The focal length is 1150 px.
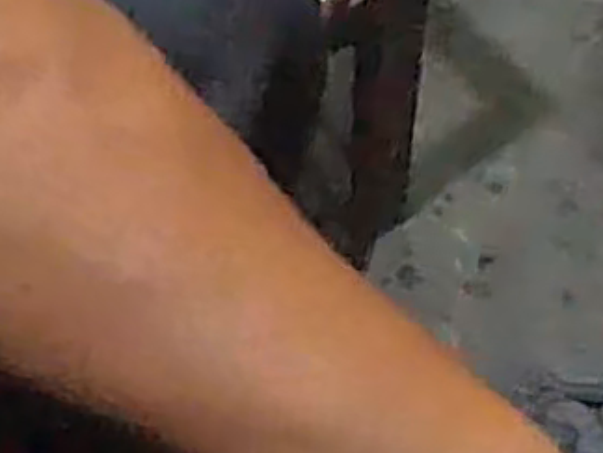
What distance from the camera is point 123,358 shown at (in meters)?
0.26

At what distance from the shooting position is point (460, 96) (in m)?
0.83

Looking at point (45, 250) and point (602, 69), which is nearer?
point (45, 250)

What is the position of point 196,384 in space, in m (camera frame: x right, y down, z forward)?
(-0.023, 0.035, 0.261)

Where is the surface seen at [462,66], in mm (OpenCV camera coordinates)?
(119, -119, 852)

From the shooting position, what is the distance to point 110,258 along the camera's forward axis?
24.9cm

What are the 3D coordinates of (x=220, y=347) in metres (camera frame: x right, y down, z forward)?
(-0.018, 0.027, 0.257)

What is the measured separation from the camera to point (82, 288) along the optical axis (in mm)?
251

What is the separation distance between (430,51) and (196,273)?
63.6 cm

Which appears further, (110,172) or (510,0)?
(510,0)

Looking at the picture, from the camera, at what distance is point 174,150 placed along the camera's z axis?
26.3cm

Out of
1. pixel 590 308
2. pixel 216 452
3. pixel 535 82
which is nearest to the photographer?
pixel 216 452

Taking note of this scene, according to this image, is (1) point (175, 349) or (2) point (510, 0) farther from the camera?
(2) point (510, 0)

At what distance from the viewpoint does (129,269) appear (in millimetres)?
249

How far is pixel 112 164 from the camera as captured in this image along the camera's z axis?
0.25 metres

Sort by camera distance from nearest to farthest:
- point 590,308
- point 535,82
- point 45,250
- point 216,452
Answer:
1. point 45,250
2. point 216,452
3. point 590,308
4. point 535,82

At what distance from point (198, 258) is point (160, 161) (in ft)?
0.08

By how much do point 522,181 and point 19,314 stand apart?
1.890ft

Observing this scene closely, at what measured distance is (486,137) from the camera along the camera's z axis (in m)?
0.81

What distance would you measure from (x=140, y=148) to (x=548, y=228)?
1.758 feet

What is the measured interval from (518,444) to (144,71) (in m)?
0.13

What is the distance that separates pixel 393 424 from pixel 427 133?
55.2 cm

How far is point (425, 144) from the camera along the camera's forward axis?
0.81 metres
